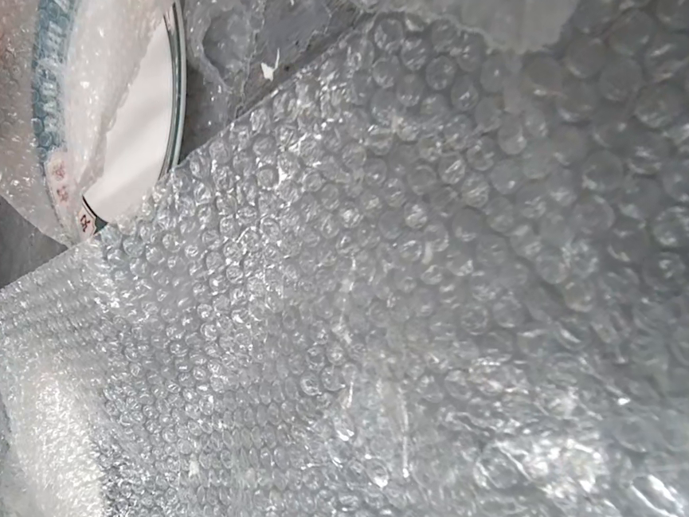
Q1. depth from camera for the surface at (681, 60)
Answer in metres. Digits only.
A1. 0.154

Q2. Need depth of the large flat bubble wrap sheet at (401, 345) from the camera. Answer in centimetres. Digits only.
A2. 20.3

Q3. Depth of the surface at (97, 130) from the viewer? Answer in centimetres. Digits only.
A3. 30.6

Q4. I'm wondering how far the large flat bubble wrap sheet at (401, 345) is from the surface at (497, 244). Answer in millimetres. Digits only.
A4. 48

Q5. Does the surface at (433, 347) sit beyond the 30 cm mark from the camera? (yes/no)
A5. No.

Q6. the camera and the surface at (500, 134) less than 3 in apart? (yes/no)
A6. No.

